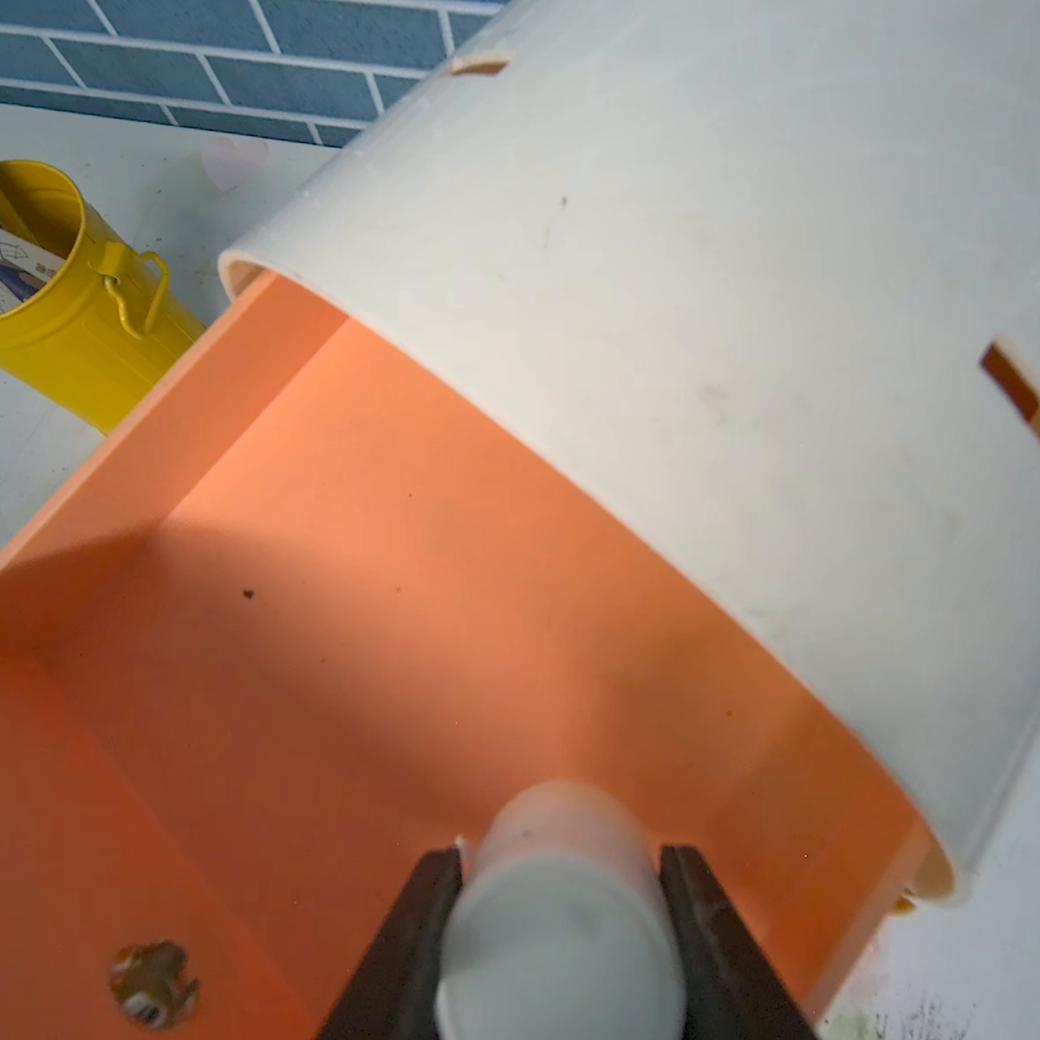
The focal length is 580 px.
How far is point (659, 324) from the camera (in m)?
0.088
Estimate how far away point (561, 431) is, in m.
0.083
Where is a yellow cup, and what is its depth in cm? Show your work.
Pixel: (100, 334)
Endpoints: (8, 372), (111, 228)
Apparent size = √((111 − 8)² + (372 − 228)²) = 177 px
Actual size ≈ 8.6 cm
Distance from the camera = focal length × actual size ÷ apparent size = 580 × 8.6 ÷ 177 = 28.2 cm
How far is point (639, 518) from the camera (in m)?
0.079
